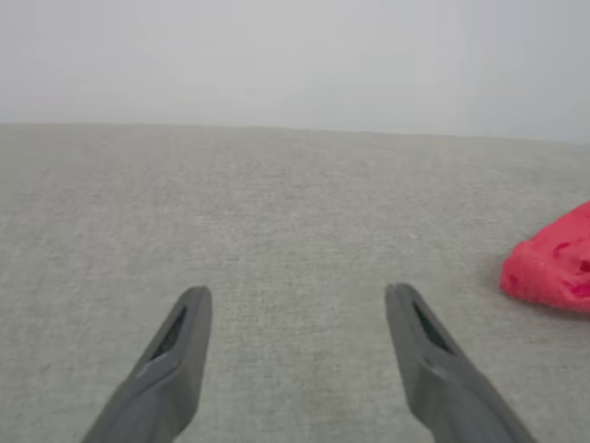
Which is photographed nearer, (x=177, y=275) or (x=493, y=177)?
(x=177, y=275)

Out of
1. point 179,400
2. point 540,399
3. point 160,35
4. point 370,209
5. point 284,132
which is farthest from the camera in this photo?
point 160,35

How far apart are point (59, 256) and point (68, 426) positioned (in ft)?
0.300

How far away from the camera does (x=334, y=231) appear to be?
0.773ft

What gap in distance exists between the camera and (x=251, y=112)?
0.501 meters

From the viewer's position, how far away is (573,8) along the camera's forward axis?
48.3 cm

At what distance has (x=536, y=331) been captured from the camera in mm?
188

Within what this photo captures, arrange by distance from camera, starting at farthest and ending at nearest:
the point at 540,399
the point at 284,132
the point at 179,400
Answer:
the point at 284,132, the point at 540,399, the point at 179,400

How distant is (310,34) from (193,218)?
30.2 centimetres

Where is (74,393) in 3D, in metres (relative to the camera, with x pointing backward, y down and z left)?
(-0.154, 0.061, 0.078)

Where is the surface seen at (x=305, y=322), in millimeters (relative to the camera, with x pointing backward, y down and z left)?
(-185, 43, -4)

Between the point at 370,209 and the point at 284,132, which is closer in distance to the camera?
the point at 370,209

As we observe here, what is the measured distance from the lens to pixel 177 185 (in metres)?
0.268

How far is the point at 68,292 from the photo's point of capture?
7.55 inches

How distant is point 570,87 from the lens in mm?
540

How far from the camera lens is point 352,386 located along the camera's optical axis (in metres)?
0.162

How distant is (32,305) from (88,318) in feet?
0.086

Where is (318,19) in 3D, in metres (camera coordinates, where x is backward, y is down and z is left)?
(-0.454, -0.207, -0.024)

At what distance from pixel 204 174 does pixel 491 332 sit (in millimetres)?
189

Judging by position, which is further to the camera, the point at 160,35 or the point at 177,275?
the point at 160,35

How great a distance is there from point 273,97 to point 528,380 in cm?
40.0

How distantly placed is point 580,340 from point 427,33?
1.270 ft

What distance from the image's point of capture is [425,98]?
52.0 centimetres
